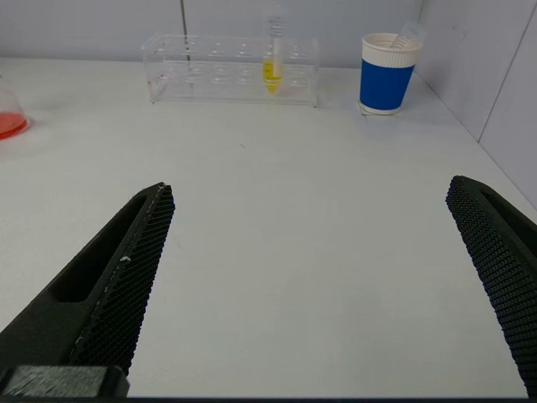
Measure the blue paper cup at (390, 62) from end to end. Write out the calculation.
Physical size ≈ 11.1 cm
Opposite edges: (388, 114), (392, 33)
Apparent size = √((392 − 388)² + (114 − 33)²) = 81 px
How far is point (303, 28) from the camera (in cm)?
63.5
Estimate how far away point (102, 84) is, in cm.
56.2
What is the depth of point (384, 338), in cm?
23.7
